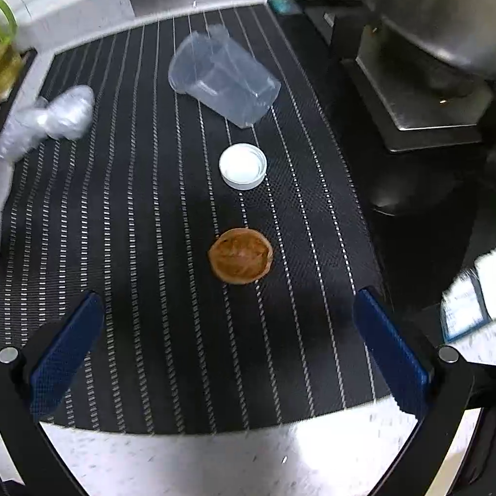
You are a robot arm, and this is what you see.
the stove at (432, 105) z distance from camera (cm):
21.7
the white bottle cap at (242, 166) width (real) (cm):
3.3
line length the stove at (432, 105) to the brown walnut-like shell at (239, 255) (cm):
22.1
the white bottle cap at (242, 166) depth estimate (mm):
208
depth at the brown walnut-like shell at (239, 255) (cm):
18.0
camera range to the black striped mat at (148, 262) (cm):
19.8
